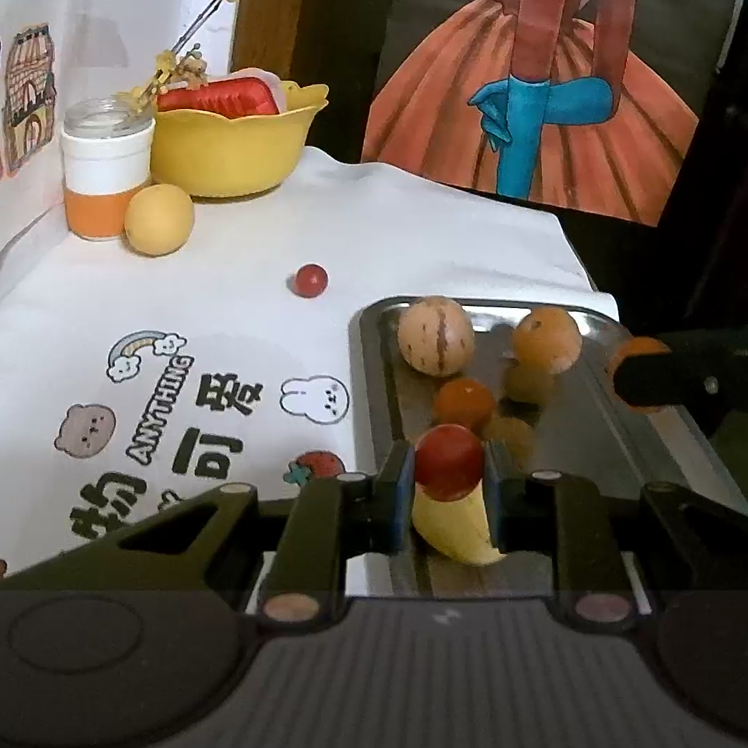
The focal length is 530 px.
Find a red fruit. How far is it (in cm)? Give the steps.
Position in the image: (448, 453)
Edges: (449, 424), (449, 501)
Size in pixels = 501 - 424 = 77 px
Real size: about 2.2 cm
Depth = focal length * real size / size in pixels = 530 * 2.2 / 77 = 15.1 cm
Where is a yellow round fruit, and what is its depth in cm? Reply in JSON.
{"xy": [157, 217], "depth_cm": 35.6}
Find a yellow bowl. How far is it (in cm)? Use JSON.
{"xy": [201, 152], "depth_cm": 41.6}
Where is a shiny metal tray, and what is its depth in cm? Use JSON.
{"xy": [587, 434], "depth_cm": 31.7}
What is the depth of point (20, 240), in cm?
30.8
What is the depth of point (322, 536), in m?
0.08
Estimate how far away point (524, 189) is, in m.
0.94
